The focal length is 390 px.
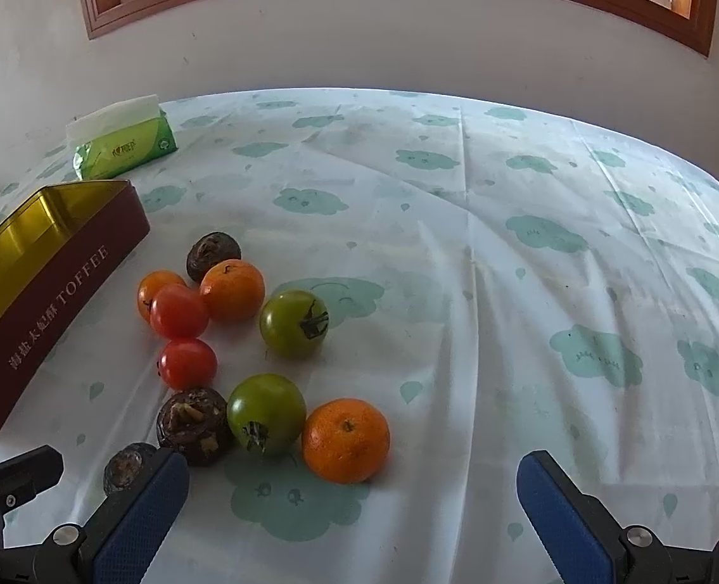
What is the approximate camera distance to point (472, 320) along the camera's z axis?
0.228 metres

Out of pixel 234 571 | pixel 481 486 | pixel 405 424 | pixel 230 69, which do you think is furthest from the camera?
pixel 230 69

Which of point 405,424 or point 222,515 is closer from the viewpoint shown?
point 222,515

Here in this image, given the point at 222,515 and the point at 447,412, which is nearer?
the point at 222,515

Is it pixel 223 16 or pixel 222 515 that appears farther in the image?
pixel 223 16

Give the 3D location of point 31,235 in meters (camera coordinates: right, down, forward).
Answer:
(-0.369, -0.078, 0.326)

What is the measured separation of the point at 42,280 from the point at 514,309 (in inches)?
12.67

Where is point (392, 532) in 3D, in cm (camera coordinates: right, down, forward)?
(1.5, 10.2, 14.4)

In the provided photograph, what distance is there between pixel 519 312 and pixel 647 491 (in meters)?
0.135

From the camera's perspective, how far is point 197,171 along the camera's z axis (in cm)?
39.5

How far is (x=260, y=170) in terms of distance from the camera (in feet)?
1.247

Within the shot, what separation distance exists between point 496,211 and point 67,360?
35.3cm

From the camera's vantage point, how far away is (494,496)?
0.500 ft

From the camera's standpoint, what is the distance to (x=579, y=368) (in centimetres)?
19.9

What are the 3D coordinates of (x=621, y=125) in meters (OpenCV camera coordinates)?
(0.573, -0.386, 0.666)

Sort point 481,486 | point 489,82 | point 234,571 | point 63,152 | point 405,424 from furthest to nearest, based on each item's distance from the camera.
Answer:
1. point 489,82
2. point 63,152
3. point 405,424
4. point 481,486
5. point 234,571

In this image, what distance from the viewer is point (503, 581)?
0.404 ft

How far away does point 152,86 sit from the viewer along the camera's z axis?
86.2cm

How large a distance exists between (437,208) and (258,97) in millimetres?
445

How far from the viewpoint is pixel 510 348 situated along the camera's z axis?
0.699ft

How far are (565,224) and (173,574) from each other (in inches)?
14.50

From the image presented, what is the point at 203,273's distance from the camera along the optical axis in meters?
0.246

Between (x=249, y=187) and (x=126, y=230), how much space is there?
0.123 meters
